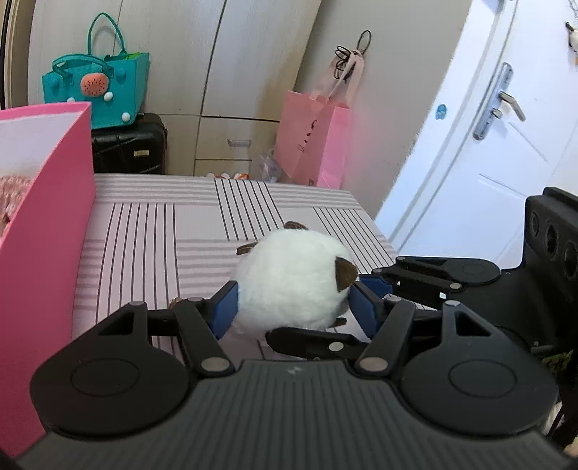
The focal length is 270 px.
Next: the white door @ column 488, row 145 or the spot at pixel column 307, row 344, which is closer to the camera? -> the spot at pixel column 307, row 344
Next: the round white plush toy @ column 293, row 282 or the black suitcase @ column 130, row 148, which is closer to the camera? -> the round white plush toy
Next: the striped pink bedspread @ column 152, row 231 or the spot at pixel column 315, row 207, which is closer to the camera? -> the striped pink bedspread @ column 152, row 231
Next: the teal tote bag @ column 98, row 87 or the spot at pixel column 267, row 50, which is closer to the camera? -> the teal tote bag @ column 98, row 87
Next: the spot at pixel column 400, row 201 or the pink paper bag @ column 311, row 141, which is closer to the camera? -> the spot at pixel column 400, row 201
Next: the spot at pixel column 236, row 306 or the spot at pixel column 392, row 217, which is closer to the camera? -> the spot at pixel column 236, row 306
